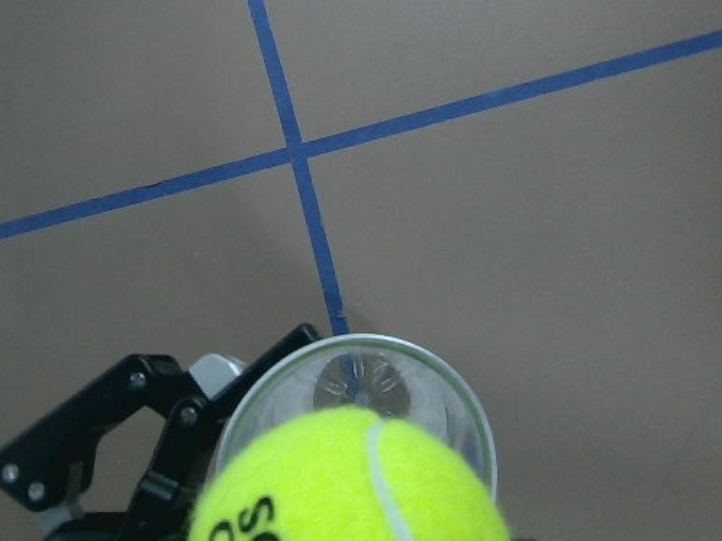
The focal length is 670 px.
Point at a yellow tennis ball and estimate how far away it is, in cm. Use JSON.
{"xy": [344, 477], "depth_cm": 12.0}
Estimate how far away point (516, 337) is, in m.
0.393
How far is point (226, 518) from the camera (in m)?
0.125
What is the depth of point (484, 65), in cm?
41.3
